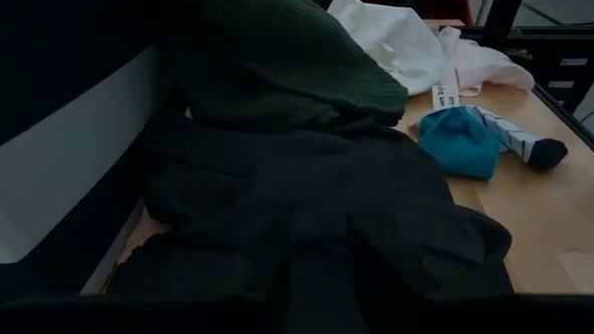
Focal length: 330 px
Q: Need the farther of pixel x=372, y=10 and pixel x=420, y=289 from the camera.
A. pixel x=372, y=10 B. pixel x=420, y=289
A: A
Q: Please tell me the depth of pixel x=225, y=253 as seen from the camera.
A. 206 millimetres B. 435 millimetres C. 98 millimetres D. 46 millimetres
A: A
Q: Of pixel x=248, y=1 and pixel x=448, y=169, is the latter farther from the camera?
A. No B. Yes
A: B
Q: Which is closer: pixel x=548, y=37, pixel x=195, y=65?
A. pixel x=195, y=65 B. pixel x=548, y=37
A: A
